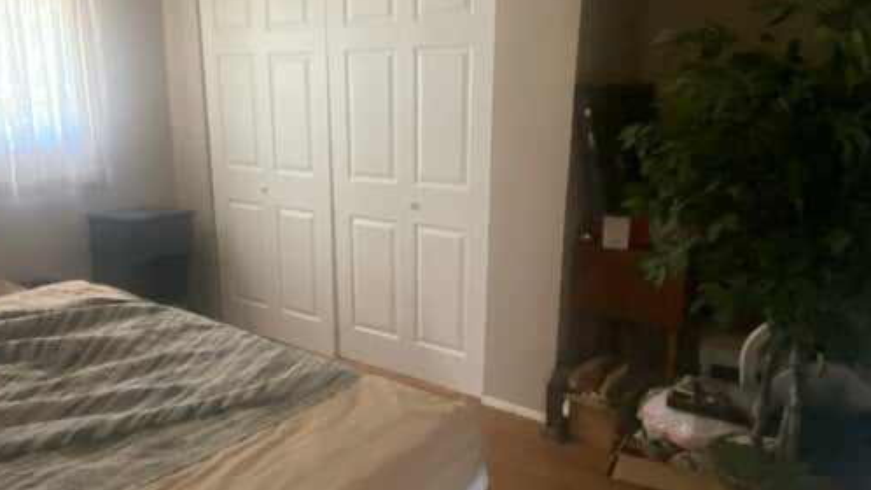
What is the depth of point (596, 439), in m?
2.76
